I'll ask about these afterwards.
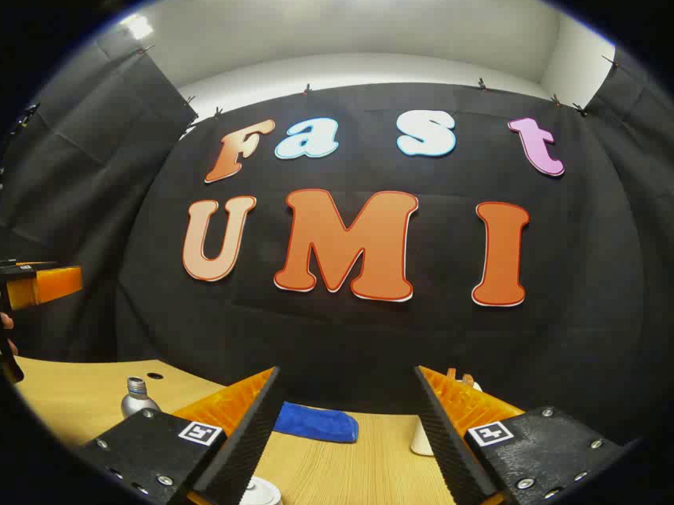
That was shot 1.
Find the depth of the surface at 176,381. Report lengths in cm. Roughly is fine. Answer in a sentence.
The camera's distance to the surface at 176,381 comes out to 66 cm.
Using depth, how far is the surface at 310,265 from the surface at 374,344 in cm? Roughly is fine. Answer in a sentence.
Going straight from the surface at 310,265 to the surface at 374,344 covers 32 cm.
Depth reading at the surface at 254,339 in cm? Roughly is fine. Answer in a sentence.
The camera's distance to the surface at 254,339 comes out to 74 cm.
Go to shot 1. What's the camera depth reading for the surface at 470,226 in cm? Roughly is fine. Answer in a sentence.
Relative to the camera, the surface at 470,226 sits at a depth of 66 cm.
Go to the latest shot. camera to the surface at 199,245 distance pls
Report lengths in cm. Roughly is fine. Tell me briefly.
The depth of the surface at 199,245 is 89 cm.
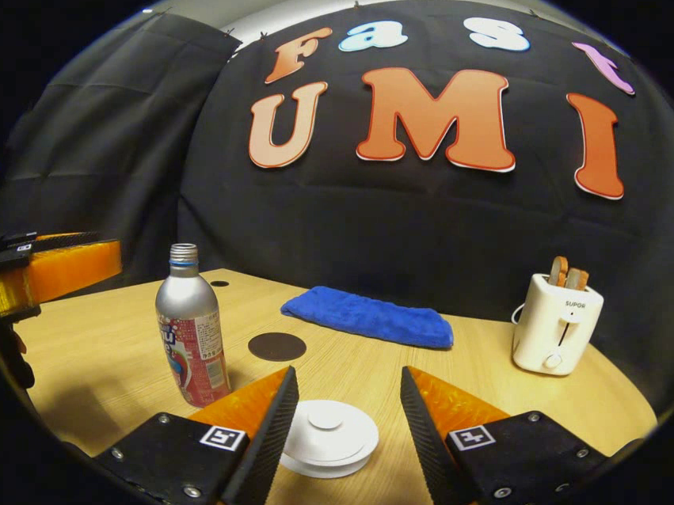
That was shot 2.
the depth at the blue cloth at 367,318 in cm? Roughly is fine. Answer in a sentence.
In this image, the depth of the blue cloth at 367,318 is roughly 57 cm.
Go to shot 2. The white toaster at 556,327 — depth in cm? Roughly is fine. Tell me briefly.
The depth of the white toaster at 556,327 is 29 cm.
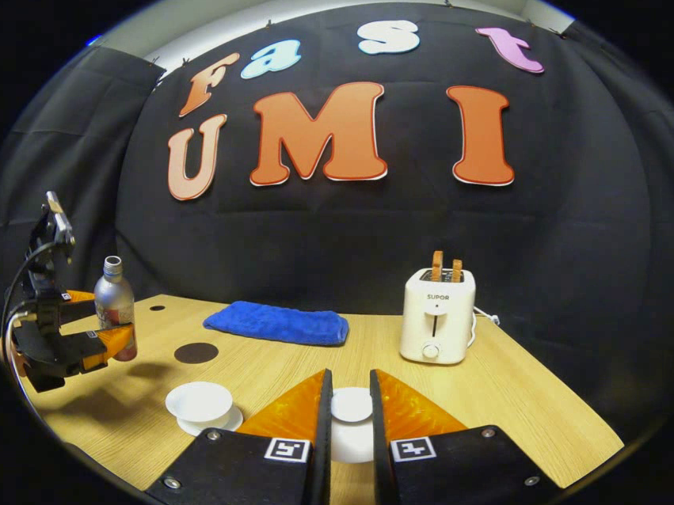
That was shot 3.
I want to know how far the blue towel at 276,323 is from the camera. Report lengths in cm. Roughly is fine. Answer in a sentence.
From where the picture was taken, the blue towel at 276,323 is about 65 cm away.
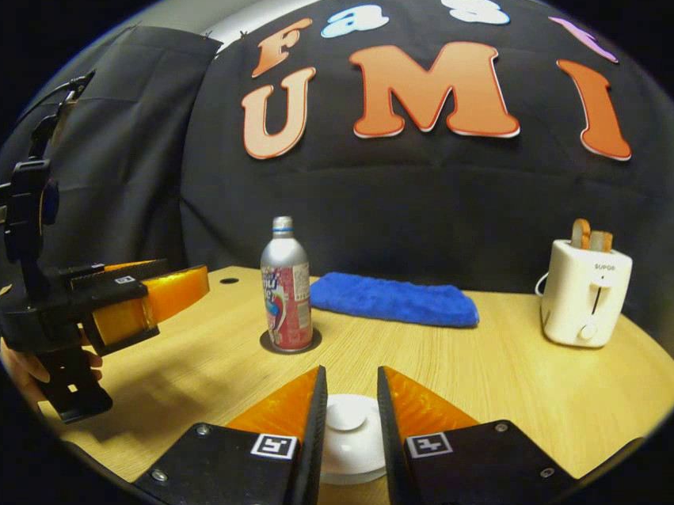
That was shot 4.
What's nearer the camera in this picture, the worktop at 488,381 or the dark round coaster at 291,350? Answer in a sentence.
From the camera's viewpoint, the closer of the worktop at 488,381 and the dark round coaster at 291,350 is the worktop.
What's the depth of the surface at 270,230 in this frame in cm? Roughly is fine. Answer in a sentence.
The camera is separated from the surface at 270,230 by 85 cm.
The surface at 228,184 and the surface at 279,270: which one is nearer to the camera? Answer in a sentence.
Of the surface at 228,184 and the surface at 279,270, the camera is closer to the surface at 279,270.
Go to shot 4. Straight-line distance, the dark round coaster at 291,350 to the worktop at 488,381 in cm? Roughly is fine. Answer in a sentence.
Taking depth into account, the dark round coaster at 291,350 and the worktop at 488,381 are 30 cm apart.
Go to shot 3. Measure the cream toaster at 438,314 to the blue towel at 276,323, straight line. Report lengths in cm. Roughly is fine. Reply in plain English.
Straight-line distance, the cream toaster at 438,314 to the blue towel at 276,323: 43 cm.
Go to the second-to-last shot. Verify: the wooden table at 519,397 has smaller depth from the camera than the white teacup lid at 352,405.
no
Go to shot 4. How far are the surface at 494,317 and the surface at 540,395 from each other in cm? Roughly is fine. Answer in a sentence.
A straight line from the surface at 494,317 to the surface at 540,395 would be 27 cm long.
